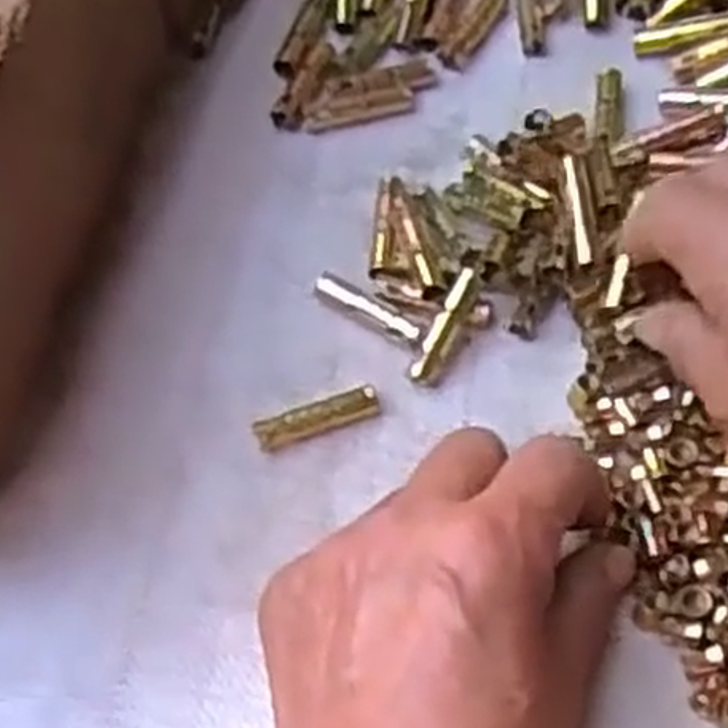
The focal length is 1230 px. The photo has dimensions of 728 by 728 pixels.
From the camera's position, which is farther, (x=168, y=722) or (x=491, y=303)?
(x=491, y=303)

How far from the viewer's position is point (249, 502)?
0.371 meters

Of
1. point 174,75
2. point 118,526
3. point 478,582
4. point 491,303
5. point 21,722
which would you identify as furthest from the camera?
point 174,75

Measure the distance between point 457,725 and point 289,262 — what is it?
19.7cm

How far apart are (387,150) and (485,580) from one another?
0.683 ft

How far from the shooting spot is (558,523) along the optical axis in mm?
301

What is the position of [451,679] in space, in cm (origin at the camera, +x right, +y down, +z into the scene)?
(2.0, 7.3, 27.8)

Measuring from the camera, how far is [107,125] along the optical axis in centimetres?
42.4

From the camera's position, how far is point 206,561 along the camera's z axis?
1.178ft

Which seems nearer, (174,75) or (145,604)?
(145,604)

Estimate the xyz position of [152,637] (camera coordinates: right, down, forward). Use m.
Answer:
(-0.060, 0.078, 0.345)

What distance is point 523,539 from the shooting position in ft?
0.955

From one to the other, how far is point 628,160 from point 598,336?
6.9 cm

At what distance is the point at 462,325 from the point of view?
40.1 centimetres

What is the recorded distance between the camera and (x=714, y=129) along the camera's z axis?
1.386 ft

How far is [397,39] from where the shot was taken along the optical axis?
471 millimetres

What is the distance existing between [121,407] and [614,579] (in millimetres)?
161

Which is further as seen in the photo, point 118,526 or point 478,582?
point 118,526

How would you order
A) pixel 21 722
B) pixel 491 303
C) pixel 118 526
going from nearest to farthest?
1. pixel 21 722
2. pixel 118 526
3. pixel 491 303

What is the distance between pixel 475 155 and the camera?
0.437 meters

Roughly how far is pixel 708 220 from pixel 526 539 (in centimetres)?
10.1

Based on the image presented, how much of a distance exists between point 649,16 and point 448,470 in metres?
0.231

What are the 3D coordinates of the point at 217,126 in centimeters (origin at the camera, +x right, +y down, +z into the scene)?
(-5.2, -8.4, 45.3)
